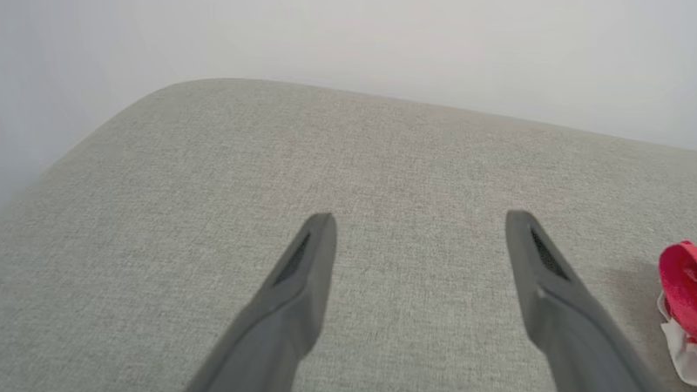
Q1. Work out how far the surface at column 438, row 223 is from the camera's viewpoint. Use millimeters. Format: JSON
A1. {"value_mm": 283}

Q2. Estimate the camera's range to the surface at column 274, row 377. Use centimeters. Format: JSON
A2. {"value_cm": 7.2}

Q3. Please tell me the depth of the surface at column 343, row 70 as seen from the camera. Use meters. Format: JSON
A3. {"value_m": 0.589}

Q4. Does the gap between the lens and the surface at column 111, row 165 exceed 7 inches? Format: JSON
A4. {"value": true}

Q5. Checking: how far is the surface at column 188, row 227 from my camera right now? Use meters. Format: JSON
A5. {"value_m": 0.288}

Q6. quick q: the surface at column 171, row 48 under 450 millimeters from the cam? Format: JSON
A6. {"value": false}

